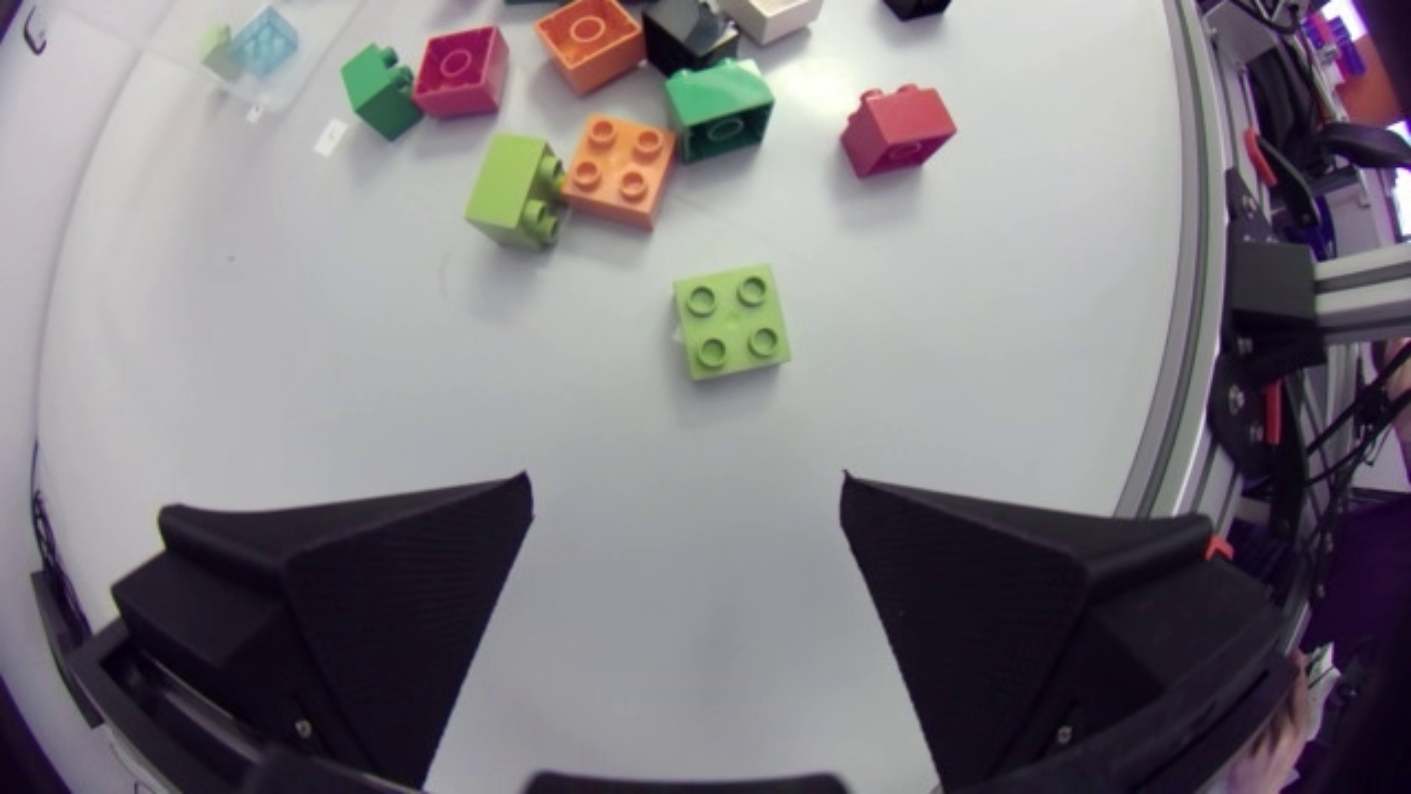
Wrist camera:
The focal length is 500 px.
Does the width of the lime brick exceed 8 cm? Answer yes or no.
No

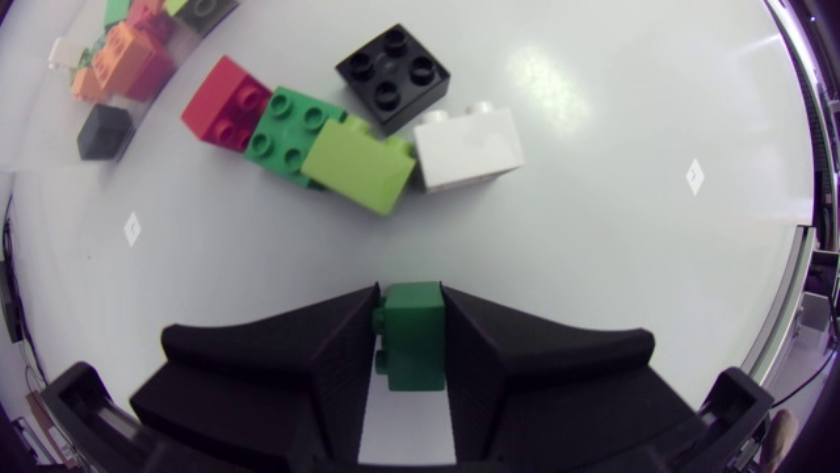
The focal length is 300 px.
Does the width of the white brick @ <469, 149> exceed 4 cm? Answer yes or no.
No

